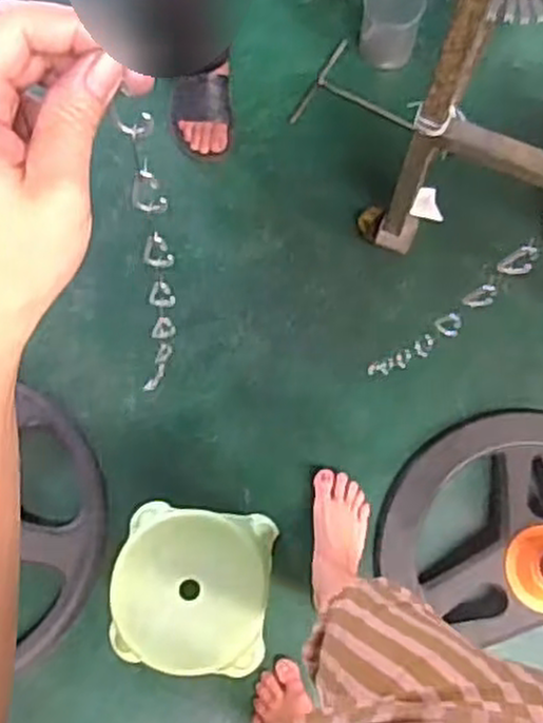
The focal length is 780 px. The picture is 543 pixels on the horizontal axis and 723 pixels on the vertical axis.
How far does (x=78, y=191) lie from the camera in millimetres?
272

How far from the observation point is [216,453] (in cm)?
127.5

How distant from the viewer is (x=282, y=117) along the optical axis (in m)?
1.383

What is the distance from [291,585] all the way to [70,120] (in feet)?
3.386

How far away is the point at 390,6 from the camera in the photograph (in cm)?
133.6

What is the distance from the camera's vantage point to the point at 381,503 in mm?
1247

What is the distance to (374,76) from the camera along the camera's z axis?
1.418m

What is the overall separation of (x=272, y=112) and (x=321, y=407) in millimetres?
537

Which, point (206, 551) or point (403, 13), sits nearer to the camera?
point (206, 551)

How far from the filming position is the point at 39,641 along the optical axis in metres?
1.166

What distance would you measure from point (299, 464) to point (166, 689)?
397 millimetres

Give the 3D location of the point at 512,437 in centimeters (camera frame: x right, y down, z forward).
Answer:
(38.2, 12.0, 124.3)

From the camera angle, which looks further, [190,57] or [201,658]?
[190,57]

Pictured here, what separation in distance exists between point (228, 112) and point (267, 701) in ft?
3.166

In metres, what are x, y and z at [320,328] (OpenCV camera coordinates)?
(0.080, -0.055, 1.283)

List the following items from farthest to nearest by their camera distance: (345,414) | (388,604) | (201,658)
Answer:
(345,414) → (201,658) → (388,604)

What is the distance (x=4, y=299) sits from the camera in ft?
0.889

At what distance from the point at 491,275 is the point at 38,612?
35.40 inches

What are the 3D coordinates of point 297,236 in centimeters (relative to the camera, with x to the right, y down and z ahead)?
(4.5, -21.5, 133.5)

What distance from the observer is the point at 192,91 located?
52.69 inches

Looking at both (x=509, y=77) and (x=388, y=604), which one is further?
(x=509, y=77)

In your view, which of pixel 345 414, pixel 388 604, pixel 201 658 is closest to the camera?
pixel 388 604

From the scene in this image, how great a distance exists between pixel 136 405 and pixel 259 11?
2.433 feet
